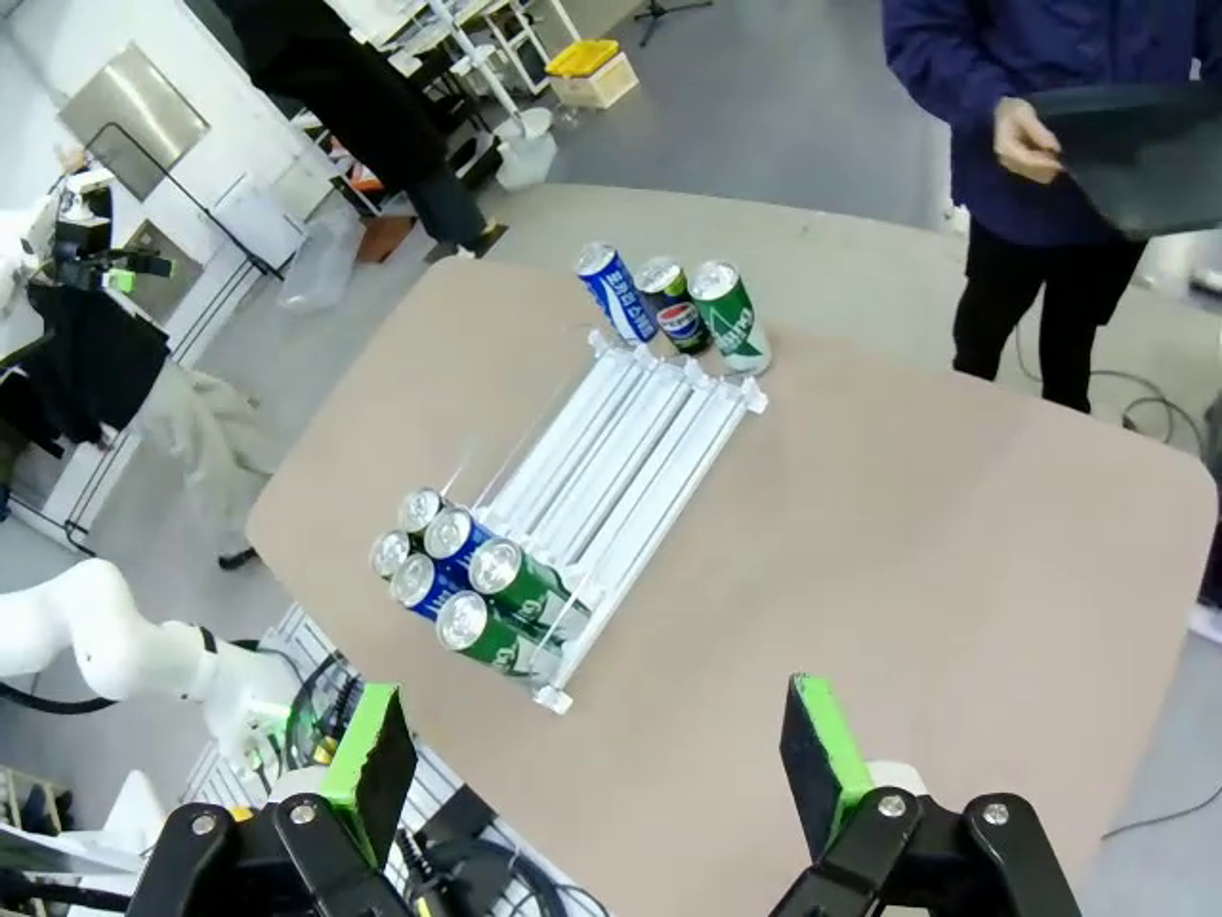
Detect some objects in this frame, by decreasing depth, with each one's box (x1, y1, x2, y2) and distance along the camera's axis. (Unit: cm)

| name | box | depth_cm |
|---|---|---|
| clear plastic bin | [277, 212, 365, 313] | 296.2 |
| yellow-topped box | [546, 40, 638, 109] | 282.4 |
| white bucket | [495, 109, 558, 191] | 279.6 |
| white plastic rack | [472, 331, 768, 713] | 74.3 |
| blue soda can | [575, 243, 657, 342] | 74.1 |
| green soda can | [689, 262, 771, 374] | 63.4 |
| blue soda can | [424, 506, 495, 577] | 61.9 |
| blue soda can | [390, 554, 468, 621] | 60.5 |
| green soda can | [470, 539, 590, 642] | 57.4 |
| green soda can | [435, 590, 561, 682] | 56.2 |

